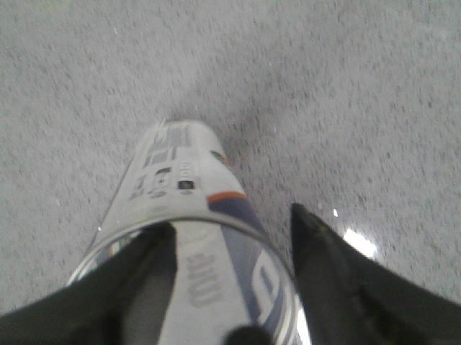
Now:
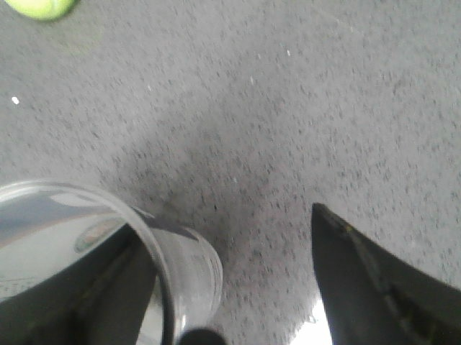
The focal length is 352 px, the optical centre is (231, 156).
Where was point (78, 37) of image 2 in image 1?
out of view
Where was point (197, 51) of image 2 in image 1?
out of view
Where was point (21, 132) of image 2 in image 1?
[3, 80]
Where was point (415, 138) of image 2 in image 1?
[357, 59]
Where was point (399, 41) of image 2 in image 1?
out of view
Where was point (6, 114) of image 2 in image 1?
out of view
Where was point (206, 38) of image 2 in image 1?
out of view
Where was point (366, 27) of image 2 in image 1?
out of view
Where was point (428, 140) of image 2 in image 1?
[368, 60]
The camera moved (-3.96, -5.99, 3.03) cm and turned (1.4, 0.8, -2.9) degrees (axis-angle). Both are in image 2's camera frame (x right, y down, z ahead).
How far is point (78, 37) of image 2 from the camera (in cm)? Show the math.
In image 1: out of view, so can't triangulate
Depth ≈ 35.5 cm
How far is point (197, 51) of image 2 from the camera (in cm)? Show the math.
In image 1: out of view, so can't triangulate
Depth ≈ 33.9 cm
